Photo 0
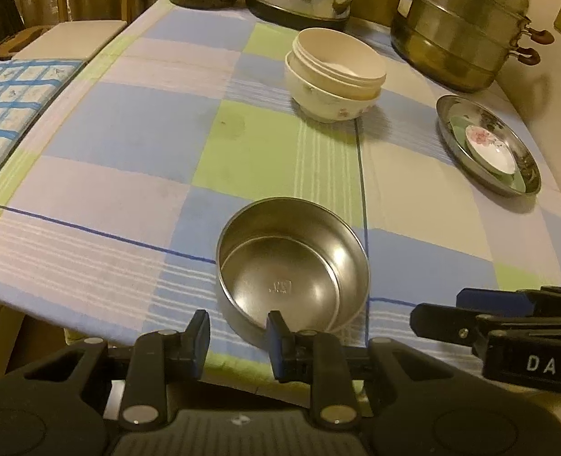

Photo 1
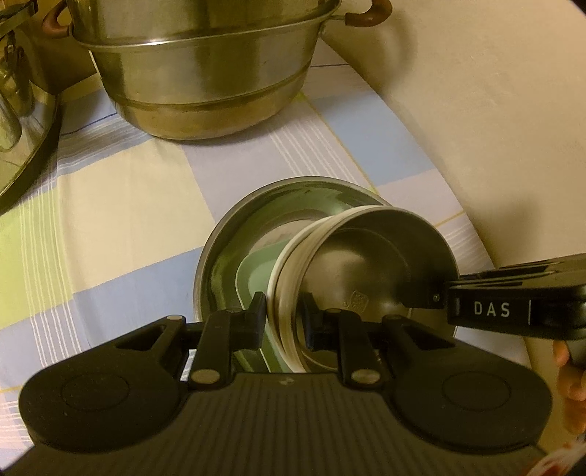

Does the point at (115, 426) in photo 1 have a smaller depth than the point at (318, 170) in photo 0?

yes

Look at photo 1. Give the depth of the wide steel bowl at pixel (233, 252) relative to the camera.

approximately 22.9 cm

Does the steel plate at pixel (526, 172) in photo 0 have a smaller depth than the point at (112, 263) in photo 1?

no

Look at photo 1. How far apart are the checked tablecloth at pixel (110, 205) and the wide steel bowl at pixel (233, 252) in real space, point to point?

approximately 15.2 cm

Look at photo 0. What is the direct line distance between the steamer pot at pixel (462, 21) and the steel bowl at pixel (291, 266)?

approximately 55.4 cm

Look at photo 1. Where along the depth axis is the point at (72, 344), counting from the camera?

approximately 19.1 cm

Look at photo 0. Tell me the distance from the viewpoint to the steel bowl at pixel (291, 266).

approximately 28.4 cm

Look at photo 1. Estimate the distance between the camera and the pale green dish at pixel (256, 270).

approximately 24.1 cm

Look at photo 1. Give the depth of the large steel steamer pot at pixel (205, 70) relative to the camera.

approximately 18.9 cm

